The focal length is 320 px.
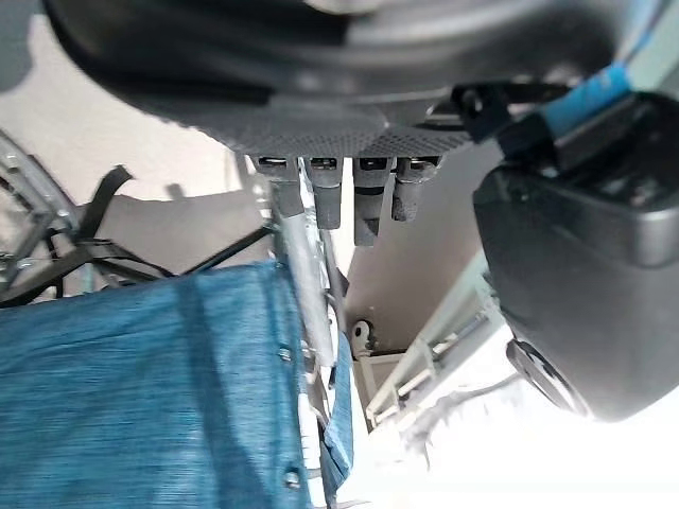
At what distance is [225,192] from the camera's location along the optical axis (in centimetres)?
75.9

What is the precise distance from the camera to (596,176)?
0.051 metres

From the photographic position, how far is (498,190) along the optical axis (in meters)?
0.067

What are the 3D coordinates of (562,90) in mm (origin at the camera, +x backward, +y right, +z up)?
(-52, 34, 28)

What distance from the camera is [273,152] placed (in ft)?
0.270

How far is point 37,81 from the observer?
537 mm

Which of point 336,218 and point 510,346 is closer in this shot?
point 510,346

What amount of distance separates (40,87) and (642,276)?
82.8cm

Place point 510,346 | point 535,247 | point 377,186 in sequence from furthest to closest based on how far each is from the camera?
1. point 377,186
2. point 510,346
3. point 535,247

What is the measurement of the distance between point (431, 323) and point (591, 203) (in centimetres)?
53.2

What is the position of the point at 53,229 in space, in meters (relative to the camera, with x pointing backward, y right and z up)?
(-0.720, -0.680, 0.082)

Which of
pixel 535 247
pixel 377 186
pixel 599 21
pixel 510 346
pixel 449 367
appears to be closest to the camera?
pixel 599 21

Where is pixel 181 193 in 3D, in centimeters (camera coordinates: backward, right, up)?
(-74.0, -39.8, 16.7)

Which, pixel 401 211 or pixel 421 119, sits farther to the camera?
pixel 401 211

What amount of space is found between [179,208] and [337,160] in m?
0.770

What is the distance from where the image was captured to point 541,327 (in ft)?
0.246

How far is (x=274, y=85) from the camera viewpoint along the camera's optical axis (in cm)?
5.0

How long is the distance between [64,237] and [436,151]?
0.965 m

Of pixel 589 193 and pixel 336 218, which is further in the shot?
pixel 336 218

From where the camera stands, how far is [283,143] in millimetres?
75

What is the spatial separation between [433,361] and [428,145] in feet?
1.748

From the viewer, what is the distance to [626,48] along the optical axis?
0.151ft
